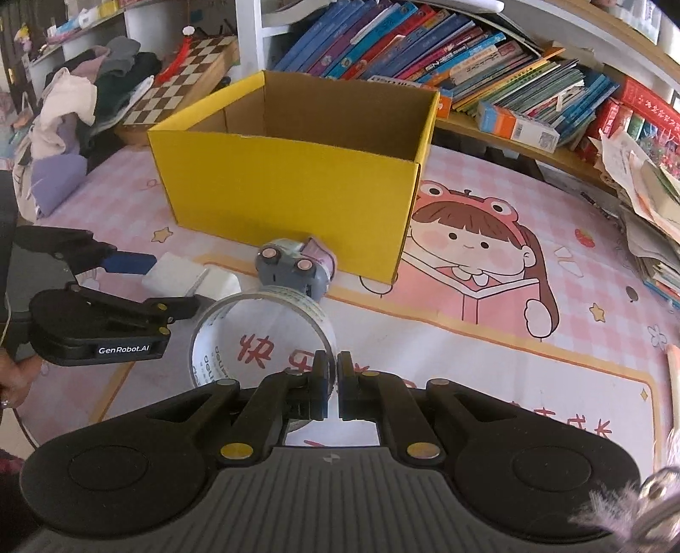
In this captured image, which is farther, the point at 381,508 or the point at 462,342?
the point at 462,342

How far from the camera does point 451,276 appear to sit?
28.1 centimetres

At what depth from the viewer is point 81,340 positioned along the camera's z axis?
0.394 feet

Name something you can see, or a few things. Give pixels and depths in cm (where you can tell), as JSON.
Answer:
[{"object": "clear tape roll", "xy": [279, 297]}, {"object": "grey toy car", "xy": [293, 265], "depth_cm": 23.2}, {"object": "open yellow cardboard box", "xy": [289, 191], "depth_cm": 23.1}]

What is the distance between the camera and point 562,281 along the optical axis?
280 millimetres

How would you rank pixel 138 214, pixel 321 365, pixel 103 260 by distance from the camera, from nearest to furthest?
pixel 321 365 → pixel 103 260 → pixel 138 214

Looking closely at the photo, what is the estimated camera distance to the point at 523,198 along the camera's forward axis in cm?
37.8

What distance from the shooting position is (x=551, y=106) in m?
0.388

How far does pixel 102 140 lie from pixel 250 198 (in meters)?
0.450

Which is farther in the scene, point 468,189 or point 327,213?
point 468,189

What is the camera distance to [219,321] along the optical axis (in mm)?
150

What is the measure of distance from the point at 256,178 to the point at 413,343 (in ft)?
0.573

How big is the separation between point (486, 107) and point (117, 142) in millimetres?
658

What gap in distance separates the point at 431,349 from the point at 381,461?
0.192 metres

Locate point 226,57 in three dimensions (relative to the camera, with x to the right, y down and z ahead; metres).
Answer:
(-0.195, -0.432, 0.474)

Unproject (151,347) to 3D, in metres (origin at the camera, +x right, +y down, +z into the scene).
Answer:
(-0.102, 0.037, 0.160)

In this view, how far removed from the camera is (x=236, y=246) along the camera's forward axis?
0.983 feet

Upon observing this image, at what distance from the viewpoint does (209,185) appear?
0.254 metres
